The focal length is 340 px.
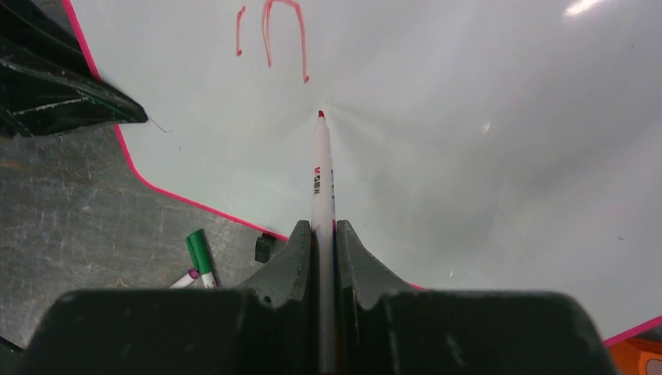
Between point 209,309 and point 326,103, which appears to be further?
point 326,103

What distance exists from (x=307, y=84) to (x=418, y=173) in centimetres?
8.4

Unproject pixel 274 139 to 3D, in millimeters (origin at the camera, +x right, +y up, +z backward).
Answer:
(-36, 33, -223)

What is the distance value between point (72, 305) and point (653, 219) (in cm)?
24.3

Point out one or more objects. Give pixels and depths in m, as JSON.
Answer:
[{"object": "white red-tipped marker", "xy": [320, 180], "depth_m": 0.149}]

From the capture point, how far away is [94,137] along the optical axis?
331 mm

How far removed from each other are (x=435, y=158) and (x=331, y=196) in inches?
3.13

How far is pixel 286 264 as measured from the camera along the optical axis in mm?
93

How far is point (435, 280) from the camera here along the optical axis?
269 millimetres

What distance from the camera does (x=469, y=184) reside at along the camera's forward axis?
0.197m

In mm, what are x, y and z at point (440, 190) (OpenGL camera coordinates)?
(68, -1, -207)

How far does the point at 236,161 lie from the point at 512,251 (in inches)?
7.95

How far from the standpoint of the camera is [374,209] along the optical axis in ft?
0.781

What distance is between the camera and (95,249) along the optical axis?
0.335 meters

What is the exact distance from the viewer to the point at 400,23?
150 mm

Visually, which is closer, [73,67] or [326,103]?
[326,103]

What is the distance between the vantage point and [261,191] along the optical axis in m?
0.266

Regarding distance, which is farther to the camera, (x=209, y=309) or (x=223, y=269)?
(x=223, y=269)
